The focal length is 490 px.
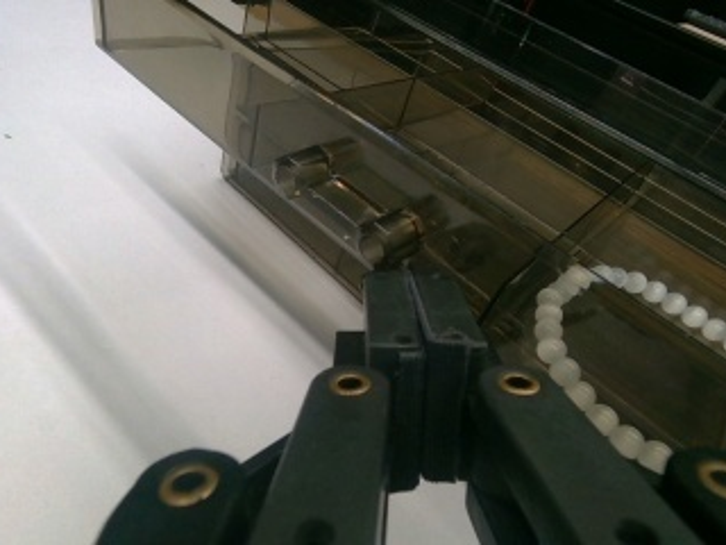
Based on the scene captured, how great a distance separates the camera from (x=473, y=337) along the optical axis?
7.5 centimetres

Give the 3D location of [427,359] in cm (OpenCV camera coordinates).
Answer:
(1.0, 1.3, 7.5)

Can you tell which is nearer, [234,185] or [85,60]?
[234,185]

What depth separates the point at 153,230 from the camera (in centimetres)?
20.2

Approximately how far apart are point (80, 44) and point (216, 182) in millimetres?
161

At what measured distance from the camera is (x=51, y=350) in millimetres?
149

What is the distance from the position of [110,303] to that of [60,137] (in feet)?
0.359

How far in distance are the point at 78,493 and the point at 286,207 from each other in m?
0.135

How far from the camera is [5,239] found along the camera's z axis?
0.576 feet

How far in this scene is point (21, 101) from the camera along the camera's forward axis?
241 millimetres

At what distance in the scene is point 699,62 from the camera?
87.8cm

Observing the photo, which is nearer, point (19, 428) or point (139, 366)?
point (19, 428)

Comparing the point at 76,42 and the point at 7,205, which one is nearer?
the point at 7,205

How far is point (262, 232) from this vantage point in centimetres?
22.0

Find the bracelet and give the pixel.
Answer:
[611, 398]

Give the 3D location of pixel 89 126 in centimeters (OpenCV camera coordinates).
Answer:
(-13.5, -7.3, 24.3)

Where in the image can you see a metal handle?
(350, 205)

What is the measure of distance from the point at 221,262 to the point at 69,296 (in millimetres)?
55

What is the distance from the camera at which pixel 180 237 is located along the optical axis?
0.203 meters
